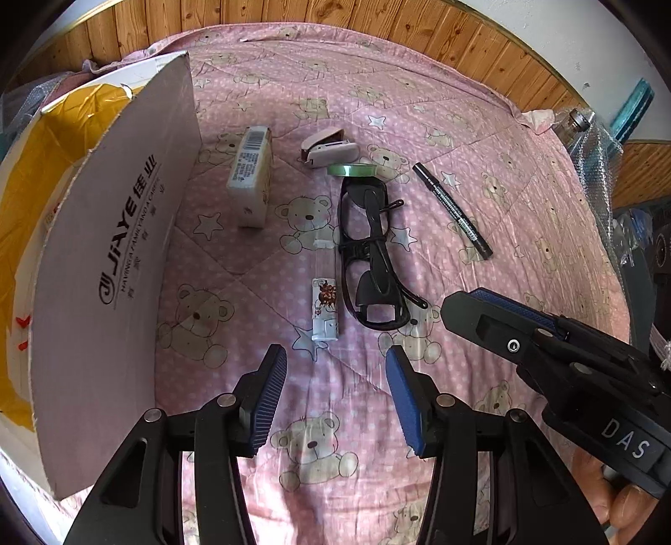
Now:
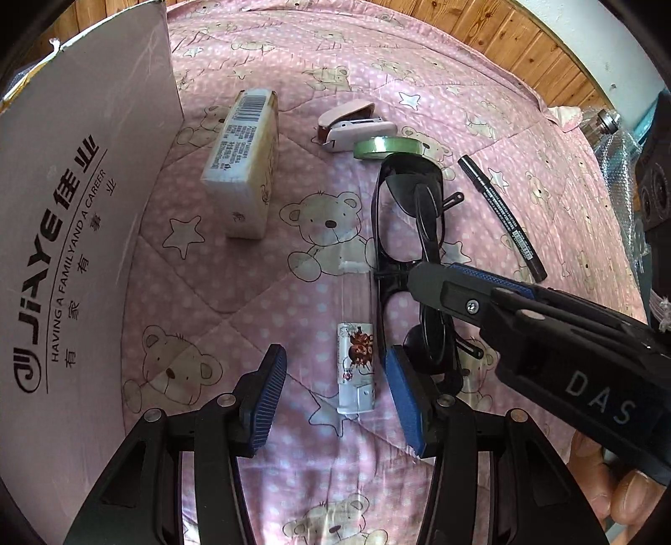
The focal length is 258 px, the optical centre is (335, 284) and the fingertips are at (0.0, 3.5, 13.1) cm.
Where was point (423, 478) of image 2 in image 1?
[384, 405]
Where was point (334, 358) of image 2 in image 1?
[309, 302]
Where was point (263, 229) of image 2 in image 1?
[264, 221]
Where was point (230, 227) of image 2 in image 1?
[242, 219]
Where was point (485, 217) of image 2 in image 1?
[434, 209]
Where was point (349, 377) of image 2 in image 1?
[318, 313]
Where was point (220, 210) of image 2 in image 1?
[235, 208]
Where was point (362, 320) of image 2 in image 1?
[329, 277]
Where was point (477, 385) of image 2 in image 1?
[425, 333]
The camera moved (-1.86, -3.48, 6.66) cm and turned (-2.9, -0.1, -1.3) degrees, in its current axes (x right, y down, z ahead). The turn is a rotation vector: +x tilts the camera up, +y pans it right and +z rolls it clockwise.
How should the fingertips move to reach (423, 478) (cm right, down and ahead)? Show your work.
Same point in image 1: (384, 405)
Lens distortion: too large to triangulate
Depth ≈ 11.9 cm
Right of the camera ≈ 5.4 cm
Down from the camera ≈ 11.9 cm
Offset = (right, down, depth) − fingertips = (5.4, 11.9, 11.9) − (0.0, 3.5, 13.1) = (5.4, 8.4, -1.2) cm
Between the fingers? no
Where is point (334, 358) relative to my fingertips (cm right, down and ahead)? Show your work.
Same point in image 1: (309, 302)
Lens distortion: small
Without the rotation = (309, 302) rotated by (2.9, 0.1, 1.3) degrees = (309, 288)
Parallax in y = 288 − 358 = -70 px
Pixels from centre = 288 − 284 = 4 px
Depth = (focal length × move down − pixels from centre × move ahead) / parallax = (258 × (-3.48) − 4 × 6.66) / (-70) = (-897.84 − 26.64) / (-70) = -924.48 / (-70) = 13.2 cm
Right of the camera = (x − centre x) × depth / focal length = (334 − 335) × 13.2 / 258 = -0.1 cm
Down from the camera = (y − centre y) × depth / focal length = (358 − 284) × 13.2 / 258 = 3.8 cm
Offset = (right, down, depth) − fingertips = (-0.1, 3.8, 13.2) − (0.0, 3.5, 13.1) = (-0.1, 0.3, 0.1) cm
Between the fingers? yes
